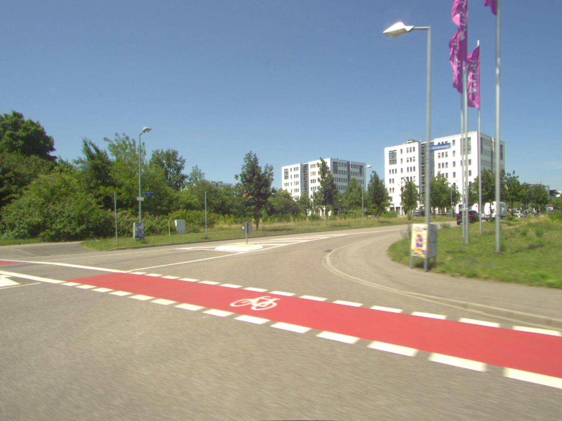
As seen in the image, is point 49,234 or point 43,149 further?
point 43,149

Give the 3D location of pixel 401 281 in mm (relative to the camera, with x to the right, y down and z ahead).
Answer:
(2872, 1635, 8021)

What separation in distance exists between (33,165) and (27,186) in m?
8.20

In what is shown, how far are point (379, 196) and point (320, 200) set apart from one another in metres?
11.1

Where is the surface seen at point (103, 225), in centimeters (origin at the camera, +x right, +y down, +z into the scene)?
(-1280, 104, 2572)

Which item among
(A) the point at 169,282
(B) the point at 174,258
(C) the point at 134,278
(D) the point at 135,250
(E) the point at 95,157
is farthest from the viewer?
(E) the point at 95,157

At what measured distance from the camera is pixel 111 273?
31.7 feet

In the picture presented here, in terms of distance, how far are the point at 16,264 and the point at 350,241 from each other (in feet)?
48.8

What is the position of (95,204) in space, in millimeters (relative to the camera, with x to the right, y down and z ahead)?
(-13732, -463, 26375)

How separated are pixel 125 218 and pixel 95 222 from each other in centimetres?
264

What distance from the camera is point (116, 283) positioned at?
827cm

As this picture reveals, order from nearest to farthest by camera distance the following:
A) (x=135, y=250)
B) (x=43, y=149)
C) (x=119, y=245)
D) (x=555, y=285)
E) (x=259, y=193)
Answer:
1. (x=555, y=285)
2. (x=135, y=250)
3. (x=119, y=245)
4. (x=259, y=193)
5. (x=43, y=149)

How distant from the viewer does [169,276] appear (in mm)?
9048

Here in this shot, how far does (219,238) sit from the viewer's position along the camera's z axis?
23828 millimetres

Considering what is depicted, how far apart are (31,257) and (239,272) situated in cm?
1124

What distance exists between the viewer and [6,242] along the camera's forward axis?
22437 millimetres

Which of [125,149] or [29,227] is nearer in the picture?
[29,227]

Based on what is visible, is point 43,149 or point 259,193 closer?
point 259,193

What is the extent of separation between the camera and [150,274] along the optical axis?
939 cm

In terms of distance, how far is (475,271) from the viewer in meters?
7.97

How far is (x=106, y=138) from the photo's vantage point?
32.2 metres

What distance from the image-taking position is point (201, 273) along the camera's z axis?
9346 millimetres

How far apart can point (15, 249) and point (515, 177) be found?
1971 inches
